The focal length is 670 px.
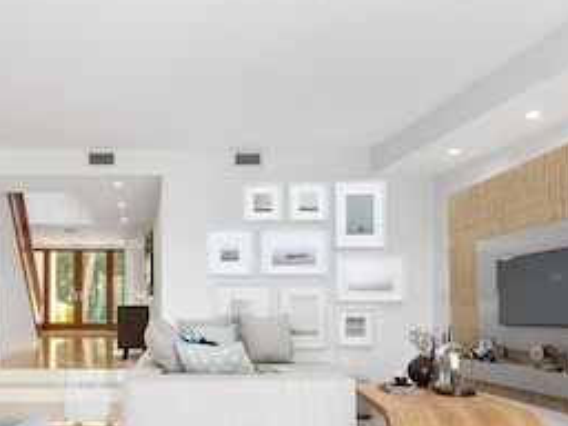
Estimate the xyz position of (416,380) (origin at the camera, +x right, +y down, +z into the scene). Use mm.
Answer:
(895, 1196, 4911)

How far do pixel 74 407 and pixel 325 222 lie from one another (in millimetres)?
3425

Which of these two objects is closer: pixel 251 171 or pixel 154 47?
pixel 154 47

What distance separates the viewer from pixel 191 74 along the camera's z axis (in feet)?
16.7

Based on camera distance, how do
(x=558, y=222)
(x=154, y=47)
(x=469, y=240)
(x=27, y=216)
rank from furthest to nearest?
(x=27, y=216), (x=469, y=240), (x=558, y=222), (x=154, y=47)

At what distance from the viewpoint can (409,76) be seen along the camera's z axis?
5524mm

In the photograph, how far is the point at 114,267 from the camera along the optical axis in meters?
16.1

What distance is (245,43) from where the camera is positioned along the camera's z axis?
458cm

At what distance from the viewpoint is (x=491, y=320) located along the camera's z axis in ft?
21.9

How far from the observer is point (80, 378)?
22.6ft

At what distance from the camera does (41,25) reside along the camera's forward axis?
401cm

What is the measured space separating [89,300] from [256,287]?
9648 mm

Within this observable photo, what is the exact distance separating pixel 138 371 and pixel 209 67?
90.6 inches

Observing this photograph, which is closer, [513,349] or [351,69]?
[351,69]

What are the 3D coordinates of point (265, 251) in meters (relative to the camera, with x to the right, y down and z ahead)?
(-0.24, 0.45, 7.55)

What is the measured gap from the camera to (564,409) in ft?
18.5

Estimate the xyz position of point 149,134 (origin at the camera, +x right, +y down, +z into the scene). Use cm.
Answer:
(-138, -79, 679)

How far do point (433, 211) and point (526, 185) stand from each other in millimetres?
1738

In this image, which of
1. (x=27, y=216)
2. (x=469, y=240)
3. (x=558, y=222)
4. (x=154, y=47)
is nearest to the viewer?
(x=154, y=47)

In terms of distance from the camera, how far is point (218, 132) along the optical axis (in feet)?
22.4

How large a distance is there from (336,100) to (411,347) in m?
3.17

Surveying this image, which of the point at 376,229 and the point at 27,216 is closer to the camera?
the point at 376,229

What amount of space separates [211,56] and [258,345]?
9.73 feet
